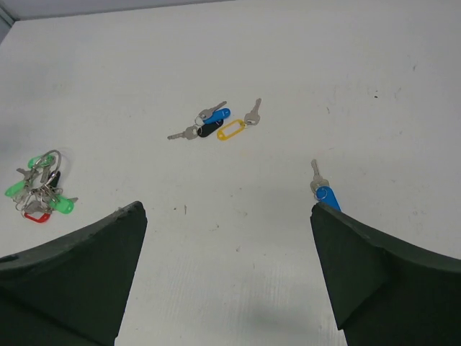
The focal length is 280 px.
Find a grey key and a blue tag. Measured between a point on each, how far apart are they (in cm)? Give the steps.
Grey key: at (205, 114), depth ≈ 47.3 cm
Blue tag: at (220, 114), depth ≈ 46.5 cm
Offset in the image plane ≈ 2.5 cm
Depth offset = 47.3 − 46.5 = 0.8 cm
Total distance = √(offset in the image plane² + depth offset²) = √(2.5² + 0.8²) = 2.6 cm
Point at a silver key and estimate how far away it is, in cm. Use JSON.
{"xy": [252, 118], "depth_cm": 45.3}
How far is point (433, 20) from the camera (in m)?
0.467
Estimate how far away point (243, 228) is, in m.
0.381
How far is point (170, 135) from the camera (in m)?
0.474
